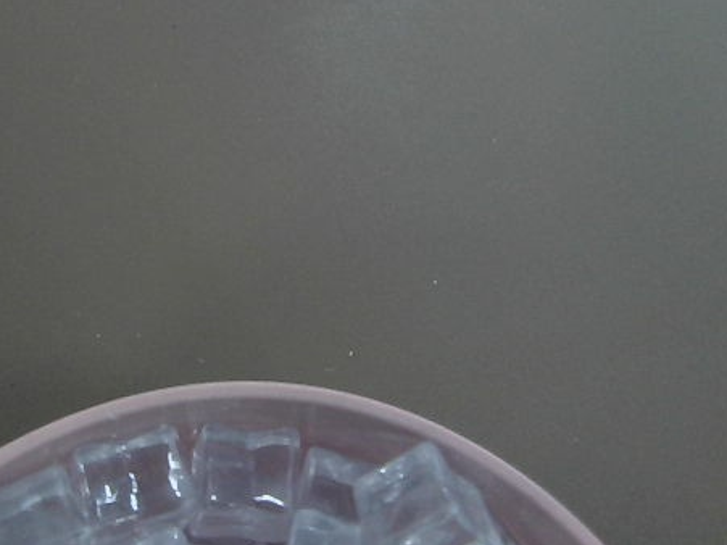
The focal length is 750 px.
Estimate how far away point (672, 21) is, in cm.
32.6
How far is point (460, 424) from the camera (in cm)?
25.6
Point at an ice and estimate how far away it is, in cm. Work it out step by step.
Location: (244, 470)
Edges: (241, 537), (247, 431)
Size in the image = √((247 - 241)² + (537 - 431)²) = 106 px
True size ≈ 2.3 cm
Distance = focal length × true size / size in the image = 750 × 2.3 / 106 = 16.3 cm
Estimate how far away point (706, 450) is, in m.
0.26
